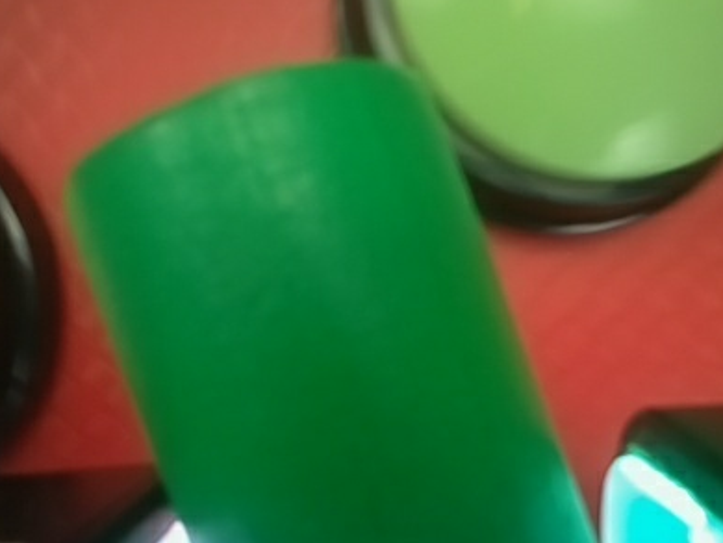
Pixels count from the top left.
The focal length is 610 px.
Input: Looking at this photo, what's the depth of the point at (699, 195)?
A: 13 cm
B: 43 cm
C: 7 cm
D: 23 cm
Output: A: 13 cm
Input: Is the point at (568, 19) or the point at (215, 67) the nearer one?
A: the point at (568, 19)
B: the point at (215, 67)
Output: A: the point at (568, 19)
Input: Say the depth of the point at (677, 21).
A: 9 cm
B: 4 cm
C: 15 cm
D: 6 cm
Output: A: 9 cm
